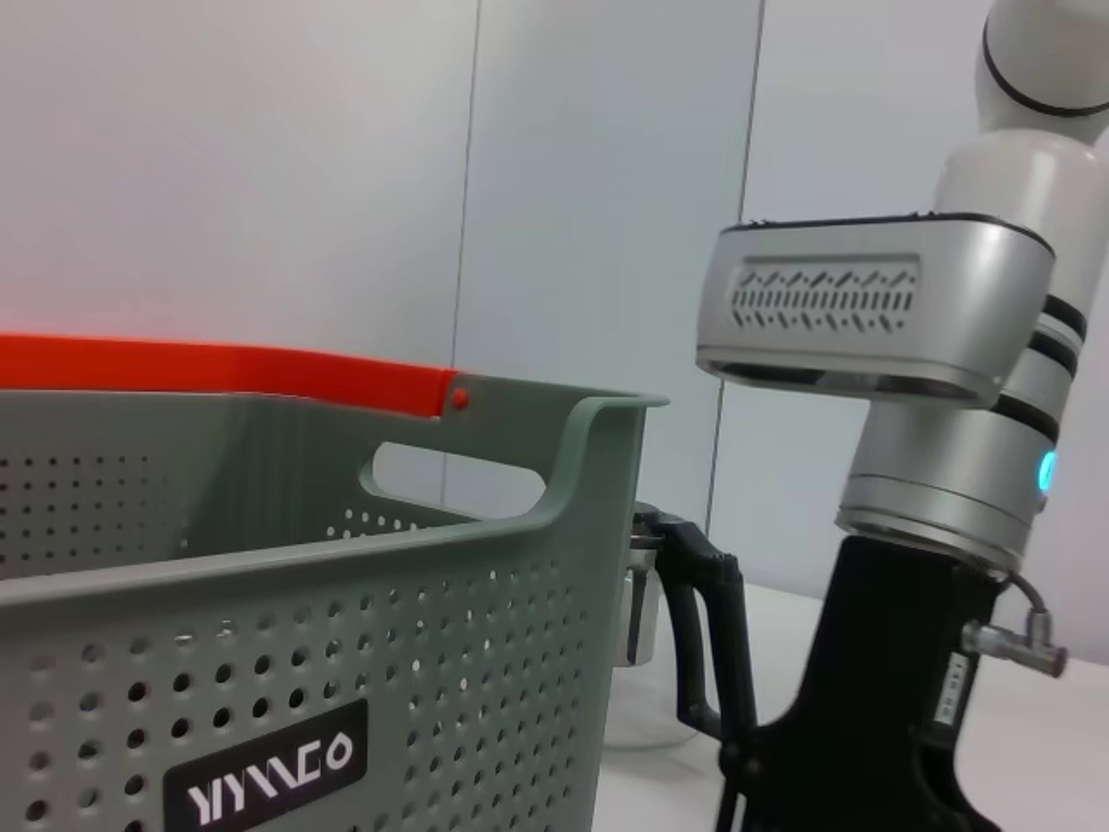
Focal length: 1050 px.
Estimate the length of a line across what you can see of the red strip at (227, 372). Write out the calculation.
Real size ≈ 2.3 cm
Opposite edges: (226, 393), (229, 346)
Size in pixels = √((229 - 226)² + (393 - 346)²) = 47 px
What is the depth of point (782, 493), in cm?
95.1
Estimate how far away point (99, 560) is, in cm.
47.6
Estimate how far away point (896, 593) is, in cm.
33.2
